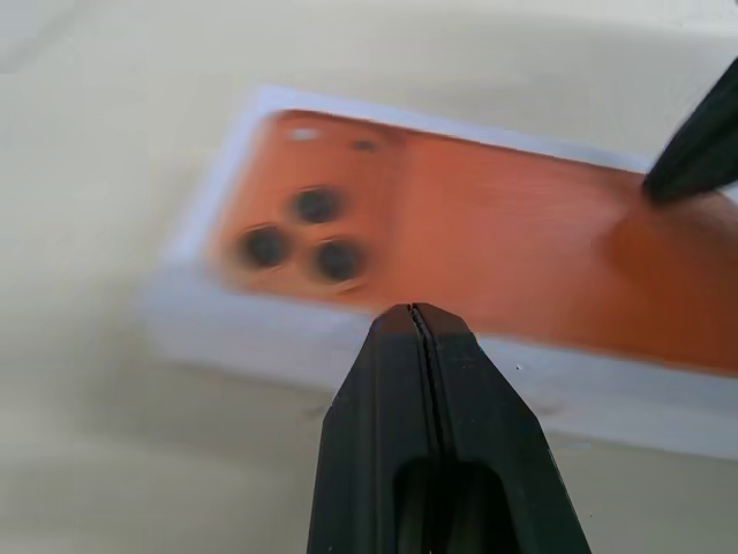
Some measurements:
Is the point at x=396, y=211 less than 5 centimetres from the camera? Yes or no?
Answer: no
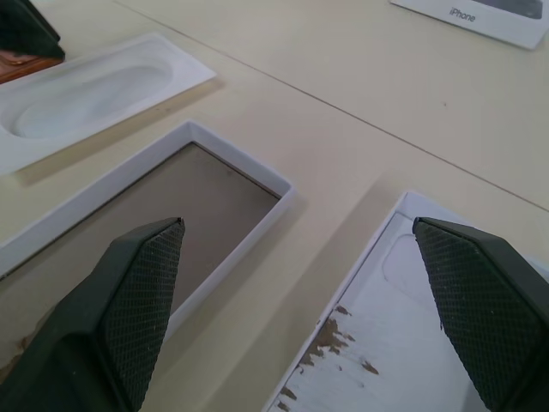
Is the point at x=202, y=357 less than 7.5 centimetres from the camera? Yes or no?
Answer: no
